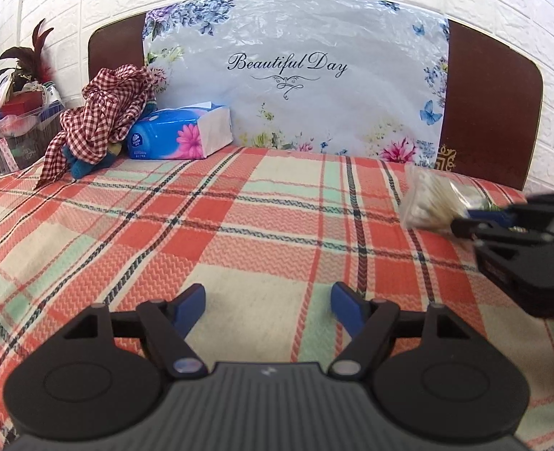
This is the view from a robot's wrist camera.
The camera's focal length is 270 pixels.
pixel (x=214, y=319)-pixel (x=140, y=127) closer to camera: pixel (x=214, y=319)
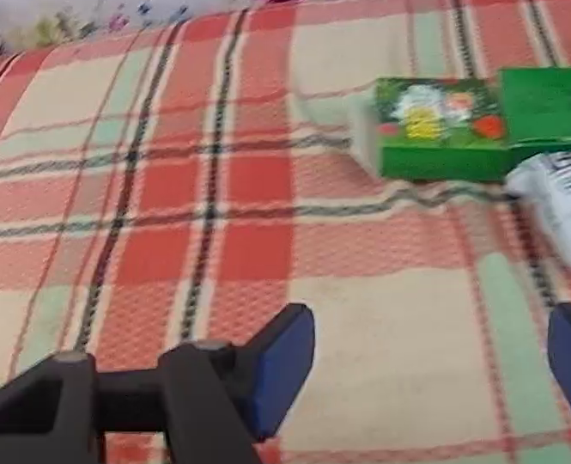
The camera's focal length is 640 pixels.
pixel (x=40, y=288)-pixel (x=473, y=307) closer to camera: pixel (x=473, y=307)
